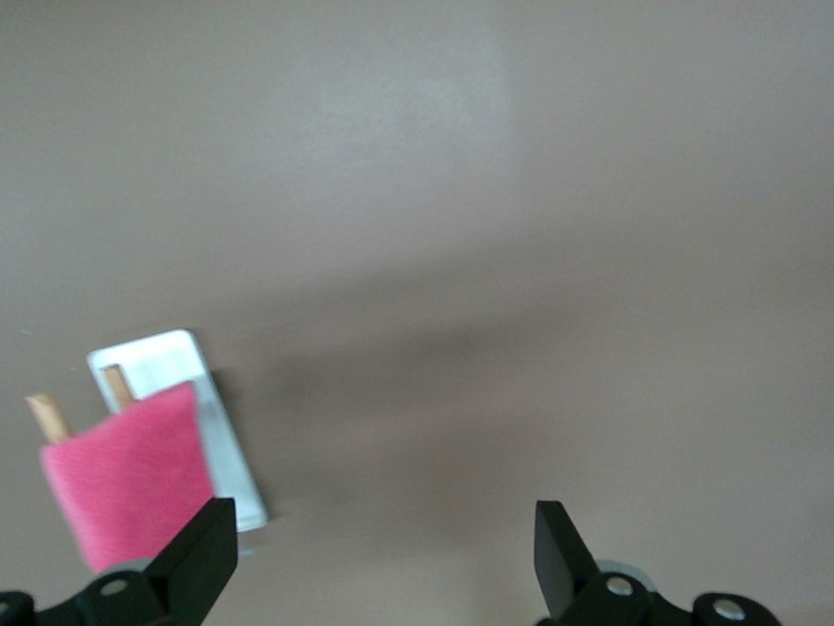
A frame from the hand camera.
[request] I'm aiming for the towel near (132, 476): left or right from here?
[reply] Left.
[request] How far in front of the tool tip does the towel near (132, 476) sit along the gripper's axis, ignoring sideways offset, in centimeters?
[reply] Something like 23 centimeters.
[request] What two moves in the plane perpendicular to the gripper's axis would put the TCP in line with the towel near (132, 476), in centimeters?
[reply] Move the gripper 22 centimeters to the left and 8 centimeters down.
